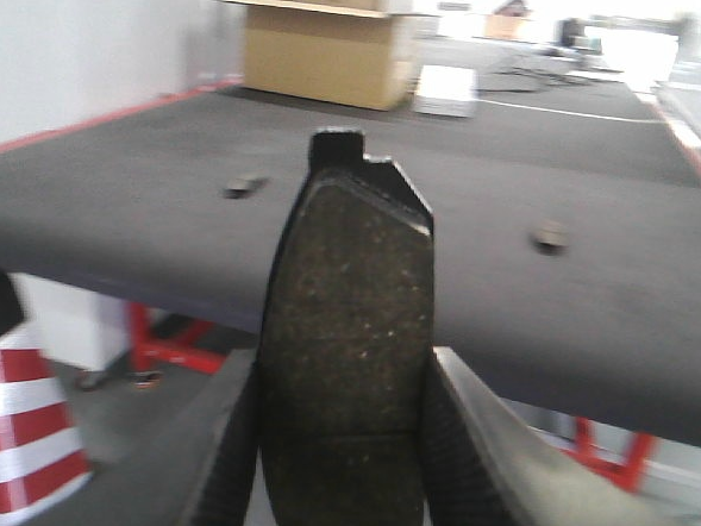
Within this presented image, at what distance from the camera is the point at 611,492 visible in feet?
0.251

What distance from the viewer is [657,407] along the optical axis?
60.1 cm

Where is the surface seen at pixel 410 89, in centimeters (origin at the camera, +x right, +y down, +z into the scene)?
(18.8, -55.1, 186.0)

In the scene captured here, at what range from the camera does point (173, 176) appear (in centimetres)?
100.1

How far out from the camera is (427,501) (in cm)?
12.0

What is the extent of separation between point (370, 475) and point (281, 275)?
1.73 inches

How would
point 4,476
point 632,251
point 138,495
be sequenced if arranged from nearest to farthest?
1. point 138,495
2. point 632,251
3. point 4,476

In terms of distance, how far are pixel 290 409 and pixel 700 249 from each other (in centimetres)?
94.9

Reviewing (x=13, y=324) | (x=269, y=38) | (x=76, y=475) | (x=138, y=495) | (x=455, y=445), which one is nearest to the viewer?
(x=138, y=495)

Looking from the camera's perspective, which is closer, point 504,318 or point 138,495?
point 138,495

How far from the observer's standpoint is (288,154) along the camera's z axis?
45.95 inches

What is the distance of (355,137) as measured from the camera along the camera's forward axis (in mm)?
120

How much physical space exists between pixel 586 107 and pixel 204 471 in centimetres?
201.8

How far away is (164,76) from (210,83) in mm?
224

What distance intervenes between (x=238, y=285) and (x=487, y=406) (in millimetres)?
642

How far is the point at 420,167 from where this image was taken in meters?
1.159

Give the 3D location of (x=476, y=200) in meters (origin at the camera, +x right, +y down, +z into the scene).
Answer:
(0.216, -0.108, 1.012)

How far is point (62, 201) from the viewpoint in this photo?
875 mm

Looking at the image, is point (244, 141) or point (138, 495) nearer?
point (138, 495)

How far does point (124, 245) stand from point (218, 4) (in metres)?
1.215

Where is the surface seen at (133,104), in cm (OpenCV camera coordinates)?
(-54.1, -39.7, 145.4)

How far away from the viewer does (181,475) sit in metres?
0.079

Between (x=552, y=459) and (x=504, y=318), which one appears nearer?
(x=552, y=459)
